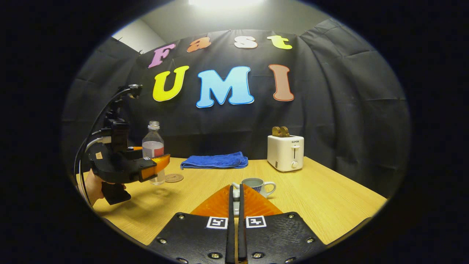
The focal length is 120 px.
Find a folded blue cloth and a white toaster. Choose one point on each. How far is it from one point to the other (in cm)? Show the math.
Folded blue cloth: pixel (215, 161), depth: about 59.4 cm
White toaster: pixel (285, 152), depth: about 45.0 cm
Offset in the image plane: about 31.9 cm
Depth offset = 59.4 - 45.0 = 14.4 cm
Total distance = sqrt(offset in the image plane^2 + depth offset^2) = sqrt(31.9^2 + 14.4^2) = 35.0 cm
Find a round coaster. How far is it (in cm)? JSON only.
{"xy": [173, 178], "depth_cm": 40.3}
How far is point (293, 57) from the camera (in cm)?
63.8
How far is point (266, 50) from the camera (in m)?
0.643
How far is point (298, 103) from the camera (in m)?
0.668
